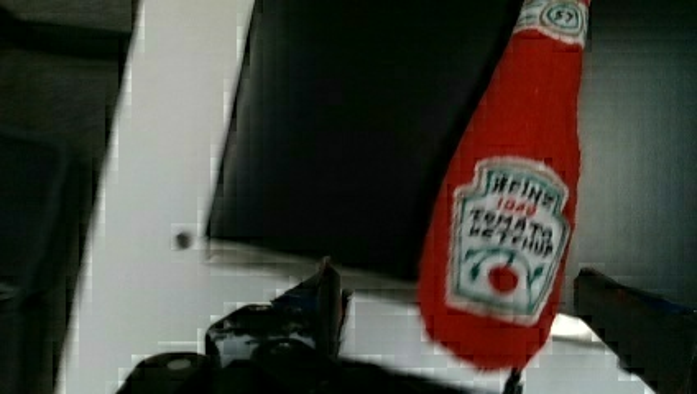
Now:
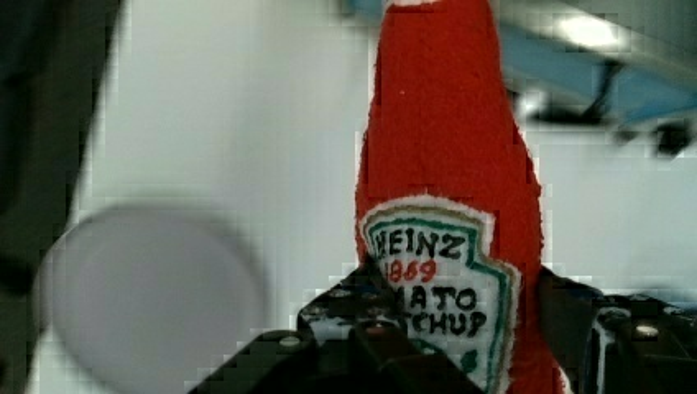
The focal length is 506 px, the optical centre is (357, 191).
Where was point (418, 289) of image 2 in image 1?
moved
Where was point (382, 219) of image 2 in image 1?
moved
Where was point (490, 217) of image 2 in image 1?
moved
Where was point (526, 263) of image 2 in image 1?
moved
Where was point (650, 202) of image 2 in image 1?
out of view
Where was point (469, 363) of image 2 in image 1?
moved
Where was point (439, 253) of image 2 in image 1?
moved
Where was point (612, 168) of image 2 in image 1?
out of view
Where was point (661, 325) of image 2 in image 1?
on the gripper
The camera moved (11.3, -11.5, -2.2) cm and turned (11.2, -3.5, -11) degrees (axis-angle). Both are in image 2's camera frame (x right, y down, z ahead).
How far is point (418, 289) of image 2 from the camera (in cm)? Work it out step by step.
Match in image 1: it moved, so can't triangulate
Estimated depth: about 14.5 cm
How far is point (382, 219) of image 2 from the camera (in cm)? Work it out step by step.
Match in image 1: it moved, so can't triangulate
Estimated depth: about 15.1 cm
